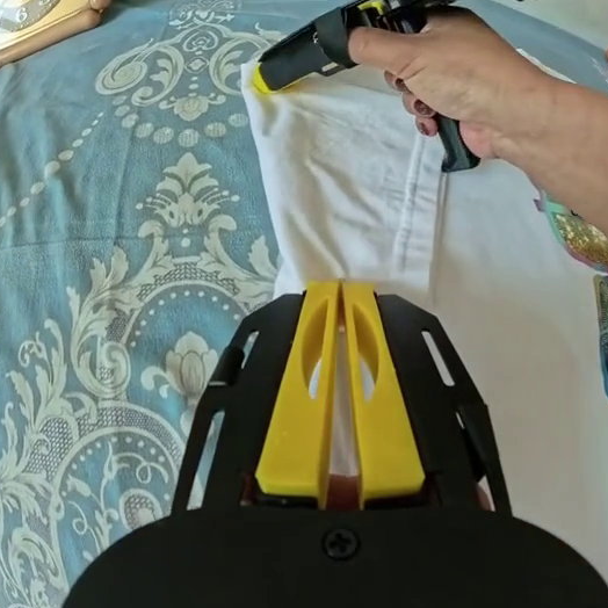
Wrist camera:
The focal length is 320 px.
How far is the spot at 238,238 from the white short sleeve at 500,335? A rough figure will do. Spell it out. Answer: twenty-one centimetres
How far is the spot at 159,480 from the spot at 159,431? A rough figure will do. Spell it out. Answer: three centimetres
How far is the spot at 283,192 from the spot at 167,193? A rough figure will do. Spell it out. Answer: ten centimetres
How far is the spot at 81,88 from the spot at 407,188? A rough figure will do. Spell it out. Answer: forty-two centimetres
Which lies at the greater depth: the spot at 159,431 or the spot at 283,192? Answer: the spot at 283,192
